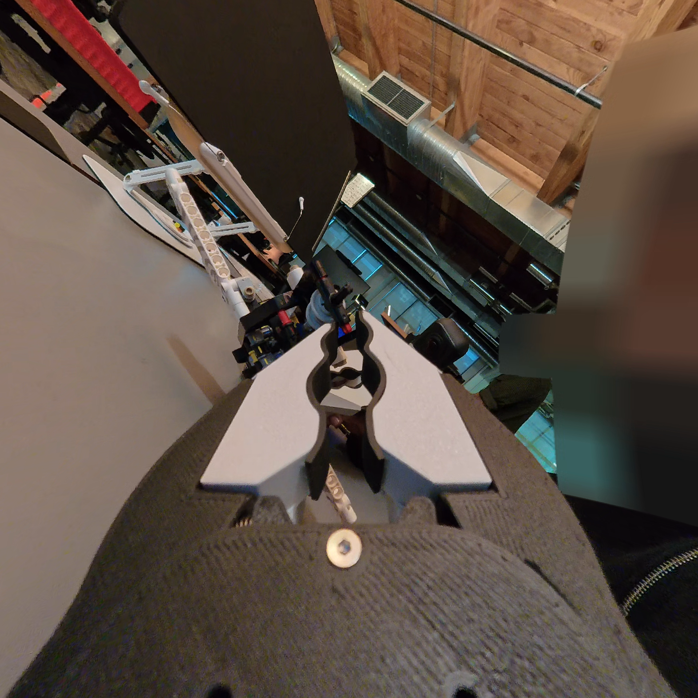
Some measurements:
1. How far does the point at (341, 175) sit from the point at (166, 48)? (Unit: meters) Format: JSON
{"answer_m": 0.42}
2. Is the point at (82, 72) farther from the camera than the point at (166, 48), or is it the other way around? Format: JSON
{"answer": "point at (82, 72)"}
3. Find the real distance, not the image one, between the point at (470, 251) and the point at (543, 102). (Unit: meters) Format: JSON
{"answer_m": 2.41}
